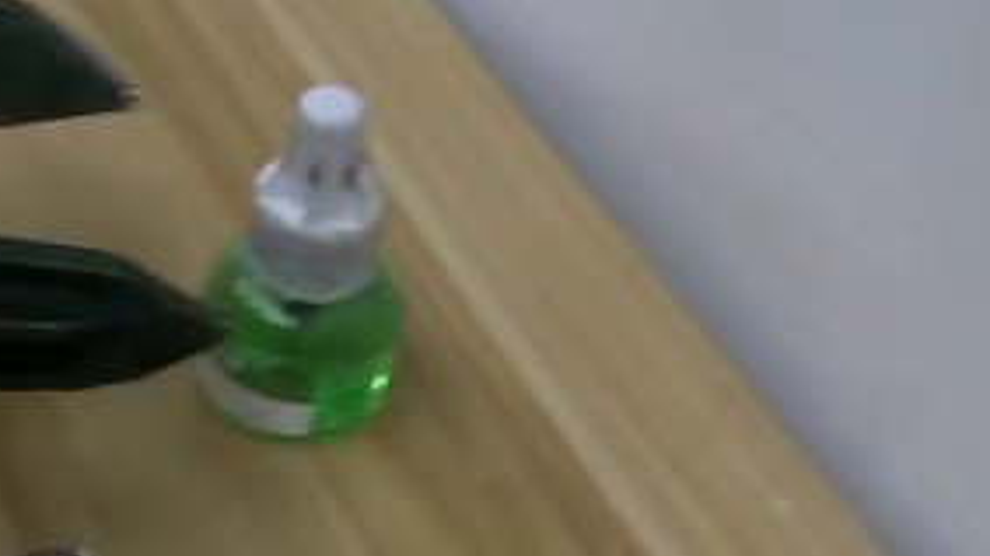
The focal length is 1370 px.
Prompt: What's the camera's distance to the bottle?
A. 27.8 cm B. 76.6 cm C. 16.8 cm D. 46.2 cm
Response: A

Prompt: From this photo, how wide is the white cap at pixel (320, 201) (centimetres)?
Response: 2.5 cm

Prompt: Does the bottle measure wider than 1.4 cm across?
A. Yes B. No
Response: A

